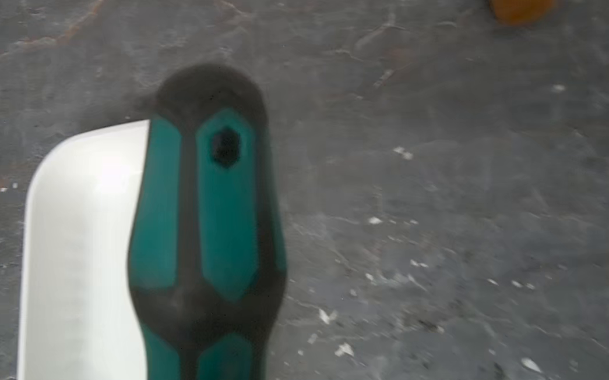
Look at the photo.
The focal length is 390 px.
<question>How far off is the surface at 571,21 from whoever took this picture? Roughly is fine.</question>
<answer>The depth is 33 cm.</answer>
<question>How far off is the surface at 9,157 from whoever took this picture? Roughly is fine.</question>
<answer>The depth is 34 cm.</answer>
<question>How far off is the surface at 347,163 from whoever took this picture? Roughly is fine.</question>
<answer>The depth is 32 cm.</answer>
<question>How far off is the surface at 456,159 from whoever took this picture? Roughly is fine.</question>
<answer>The depth is 32 cm.</answer>
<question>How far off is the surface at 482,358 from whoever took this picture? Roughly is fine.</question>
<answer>The depth is 29 cm.</answer>
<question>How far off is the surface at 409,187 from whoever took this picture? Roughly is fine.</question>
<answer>The depth is 32 cm.</answer>
